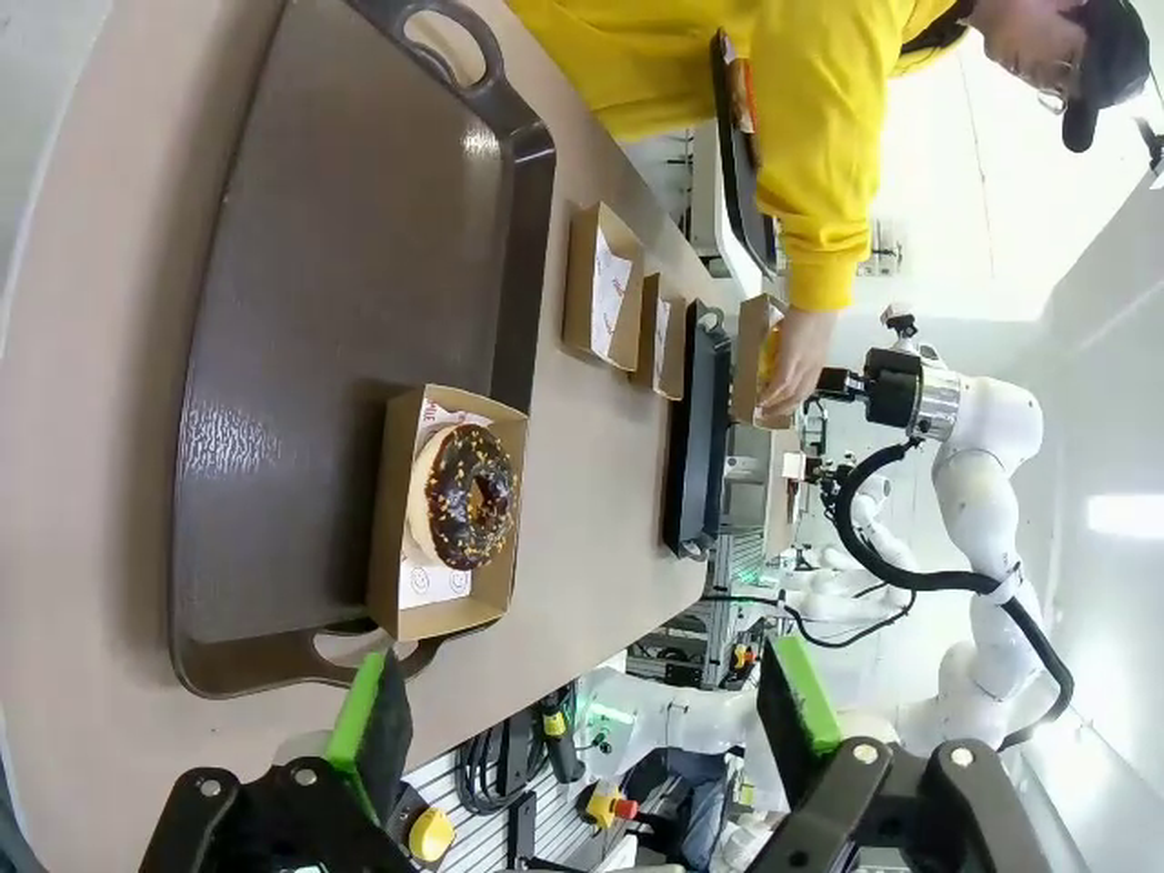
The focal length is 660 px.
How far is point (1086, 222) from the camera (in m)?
3.296
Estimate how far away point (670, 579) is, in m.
0.974
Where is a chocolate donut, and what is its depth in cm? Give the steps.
Position in the image: (462, 471)
Opposite edges: (455, 567), (467, 424)
Apparent span = √((467 − 455)² + (567 − 424)²) = 144 px
Physical span ≈ 8.9 cm
Depth = focal length × physical span / apparent span = 660 × 8.9 / 144 = 40.8 cm
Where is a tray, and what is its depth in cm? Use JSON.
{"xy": [377, 264], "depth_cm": 36.0}
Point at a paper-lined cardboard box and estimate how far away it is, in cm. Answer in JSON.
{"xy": [652, 337], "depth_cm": 76.8}
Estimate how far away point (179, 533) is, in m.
0.229
